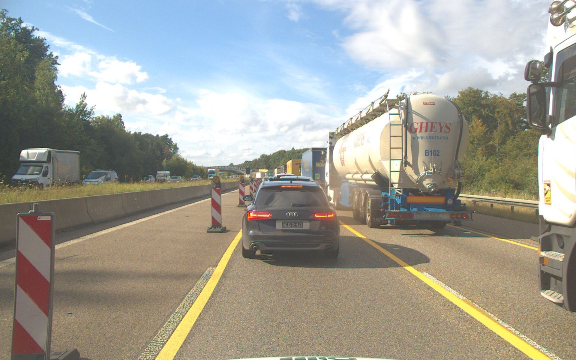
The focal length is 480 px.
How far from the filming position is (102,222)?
16.1m

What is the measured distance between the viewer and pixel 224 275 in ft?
24.7

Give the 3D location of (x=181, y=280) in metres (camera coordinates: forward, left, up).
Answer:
(7.18, 1.64, -1.47)

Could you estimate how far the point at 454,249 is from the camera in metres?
10.7

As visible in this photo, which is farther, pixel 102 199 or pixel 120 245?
pixel 102 199

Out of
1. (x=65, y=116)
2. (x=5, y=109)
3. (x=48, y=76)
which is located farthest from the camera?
(x=65, y=116)

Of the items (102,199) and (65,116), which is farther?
(65,116)

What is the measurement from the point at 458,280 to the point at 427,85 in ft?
22.4

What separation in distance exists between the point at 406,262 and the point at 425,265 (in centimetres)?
40

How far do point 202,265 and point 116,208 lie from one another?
428 inches

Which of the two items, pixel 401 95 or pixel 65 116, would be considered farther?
pixel 65 116

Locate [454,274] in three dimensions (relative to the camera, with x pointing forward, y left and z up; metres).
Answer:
(7.84, -2.62, -1.51)

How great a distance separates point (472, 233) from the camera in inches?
544

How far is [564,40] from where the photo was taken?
5.03 m

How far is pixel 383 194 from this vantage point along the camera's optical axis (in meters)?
14.9

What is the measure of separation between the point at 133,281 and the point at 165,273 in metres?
0.70

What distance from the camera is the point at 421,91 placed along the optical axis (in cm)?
1379

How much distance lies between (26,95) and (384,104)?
47175mm

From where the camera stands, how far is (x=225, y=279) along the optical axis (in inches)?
287

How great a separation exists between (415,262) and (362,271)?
4.48ft

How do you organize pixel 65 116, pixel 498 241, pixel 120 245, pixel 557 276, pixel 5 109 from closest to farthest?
pixel 557 276 < pixel 120 245 < pixel 498 241 < pixel 5 109 < pixel 65 116

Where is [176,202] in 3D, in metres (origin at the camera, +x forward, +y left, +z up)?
(27.44, 6.61, -1.34)

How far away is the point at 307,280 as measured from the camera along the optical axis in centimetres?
720
